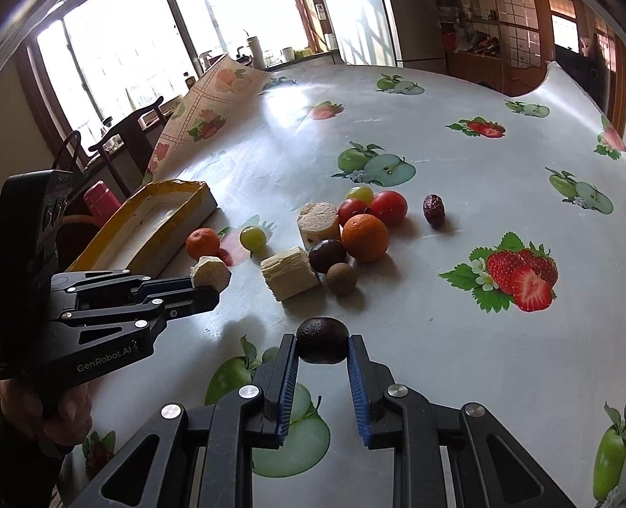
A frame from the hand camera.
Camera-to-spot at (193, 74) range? 110.2 cm
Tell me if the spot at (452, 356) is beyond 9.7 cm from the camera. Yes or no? yes
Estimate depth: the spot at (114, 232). 34.6 cm
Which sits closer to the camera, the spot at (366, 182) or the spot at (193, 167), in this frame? the spot at (366, 182)
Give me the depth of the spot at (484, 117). 30.4 cm
